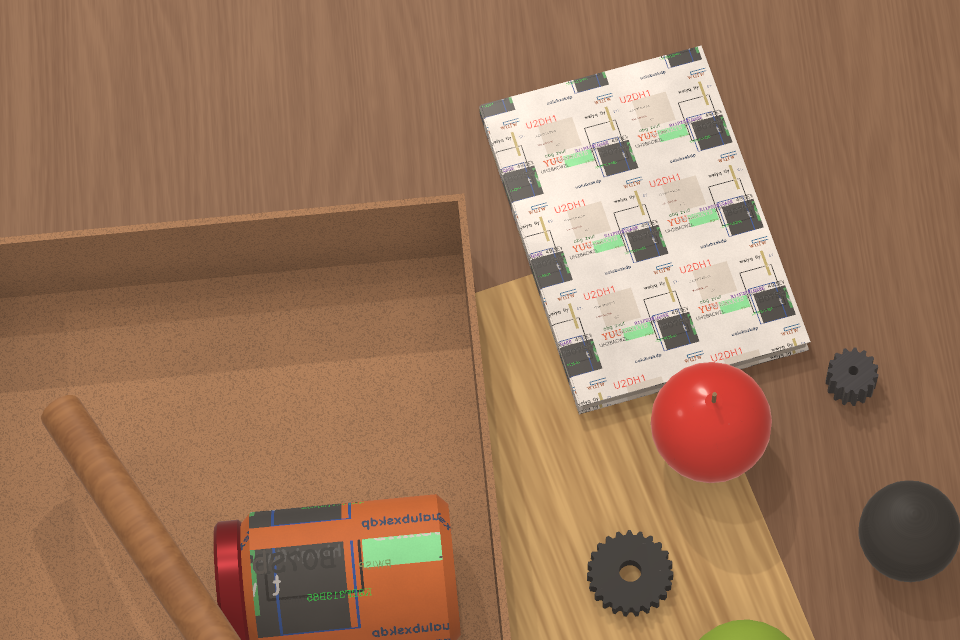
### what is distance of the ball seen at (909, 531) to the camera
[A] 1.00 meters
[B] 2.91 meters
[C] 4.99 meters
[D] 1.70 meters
[D]

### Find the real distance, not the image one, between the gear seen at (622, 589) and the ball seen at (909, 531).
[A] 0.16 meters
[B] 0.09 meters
[A]

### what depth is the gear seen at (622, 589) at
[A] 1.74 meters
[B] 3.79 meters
[A]

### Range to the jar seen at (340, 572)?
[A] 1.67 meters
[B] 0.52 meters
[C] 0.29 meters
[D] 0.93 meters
[A]

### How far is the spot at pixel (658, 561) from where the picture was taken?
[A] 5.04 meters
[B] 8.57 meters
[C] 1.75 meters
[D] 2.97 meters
[C]

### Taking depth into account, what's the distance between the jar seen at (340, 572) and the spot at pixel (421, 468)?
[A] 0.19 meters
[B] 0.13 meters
[B]

